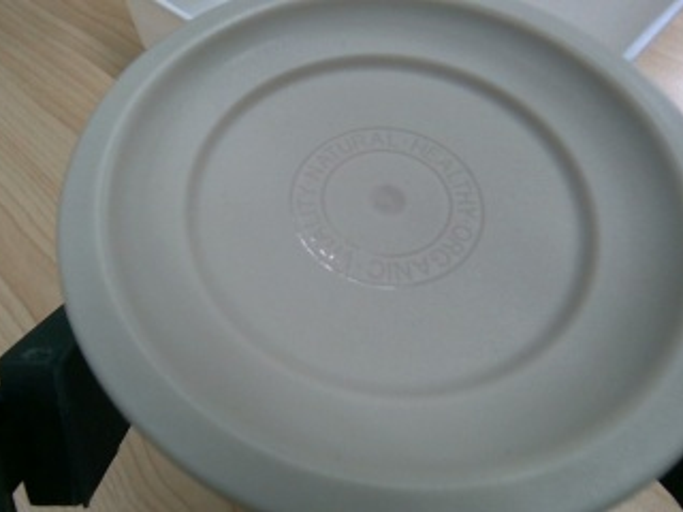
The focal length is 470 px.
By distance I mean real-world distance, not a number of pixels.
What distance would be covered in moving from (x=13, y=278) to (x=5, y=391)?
0.140m

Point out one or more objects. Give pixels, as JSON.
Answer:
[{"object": "lid", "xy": [400, 246]}]

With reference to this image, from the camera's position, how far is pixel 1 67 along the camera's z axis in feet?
0.788

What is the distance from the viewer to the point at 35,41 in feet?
0.831

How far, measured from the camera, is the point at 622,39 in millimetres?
215

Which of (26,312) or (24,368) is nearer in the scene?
(24,368)

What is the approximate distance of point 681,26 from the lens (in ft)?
1.042

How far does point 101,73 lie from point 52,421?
23.5cm

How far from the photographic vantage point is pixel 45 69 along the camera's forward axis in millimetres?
242

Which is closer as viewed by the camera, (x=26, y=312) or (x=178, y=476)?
(x=178, y=476)

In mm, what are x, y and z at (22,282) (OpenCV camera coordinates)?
(-126, 11, 175)

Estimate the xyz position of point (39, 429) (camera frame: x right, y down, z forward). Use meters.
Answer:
(-0.044, 0.025, 0.064)

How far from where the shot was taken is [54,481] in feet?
0.220

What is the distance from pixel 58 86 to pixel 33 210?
8.2cm

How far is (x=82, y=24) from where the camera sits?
0.265m

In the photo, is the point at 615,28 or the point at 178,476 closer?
the point at 178,476

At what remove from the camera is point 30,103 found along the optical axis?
0.227m

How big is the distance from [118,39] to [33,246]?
0.143m
